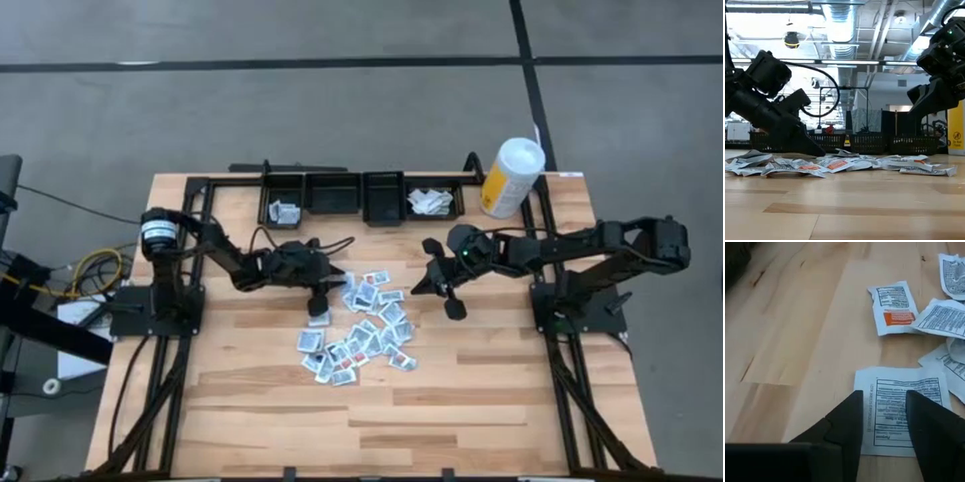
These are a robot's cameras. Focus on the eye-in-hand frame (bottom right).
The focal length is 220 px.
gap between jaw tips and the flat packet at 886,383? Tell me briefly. approx 1.3 centimeters
